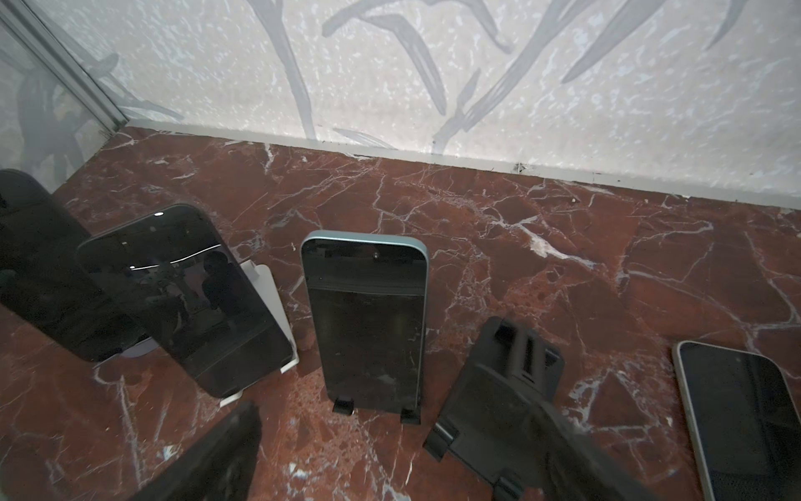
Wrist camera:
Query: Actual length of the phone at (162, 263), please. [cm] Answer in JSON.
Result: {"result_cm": 14.6}
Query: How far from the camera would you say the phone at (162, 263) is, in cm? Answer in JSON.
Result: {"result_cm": 18.1}
